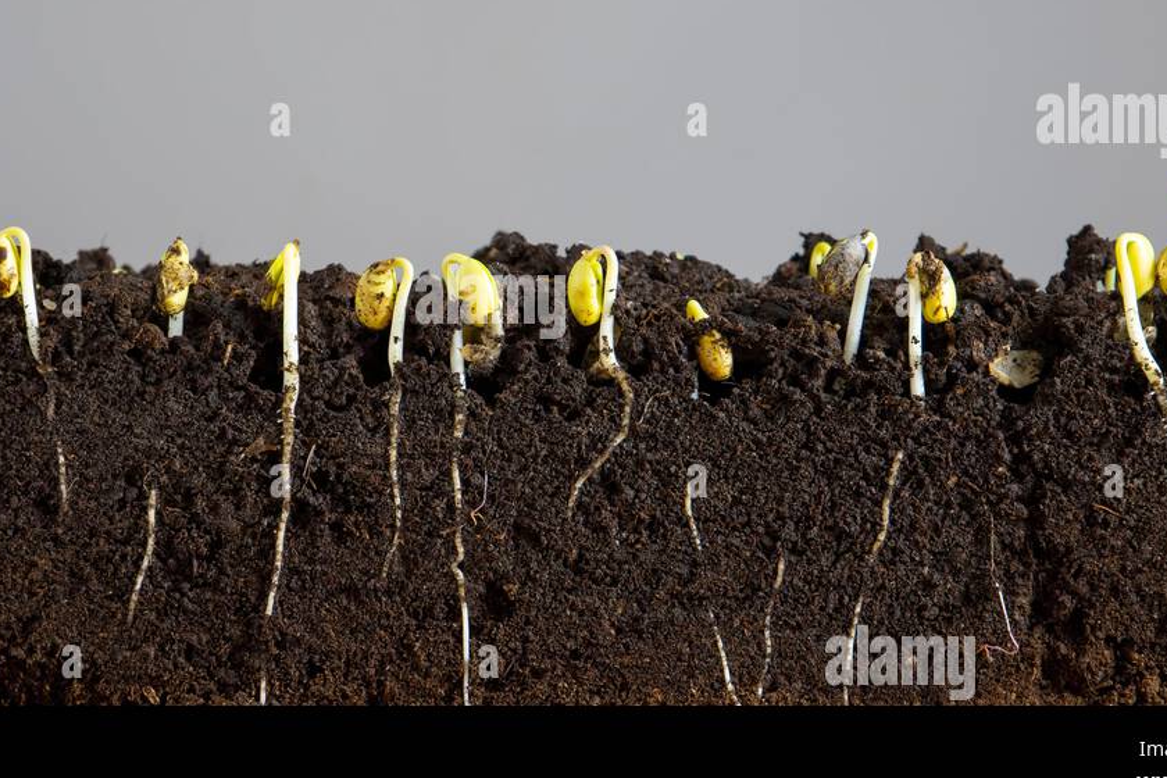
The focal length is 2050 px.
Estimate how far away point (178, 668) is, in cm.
46.3
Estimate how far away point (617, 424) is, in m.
0.460
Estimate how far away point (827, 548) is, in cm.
46.7
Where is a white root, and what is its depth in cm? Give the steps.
Pixel: (289, 438)
Edge pixels: (267, 702), (296, 246)
Size in the image = √((296 - 267)² + (702 - 246)²) = 457 px
Actual size ≈ 10.0 cm
Distance = focal length × actual size / size in the image = 2050 × 10.0 / 457 = 44.9 cm
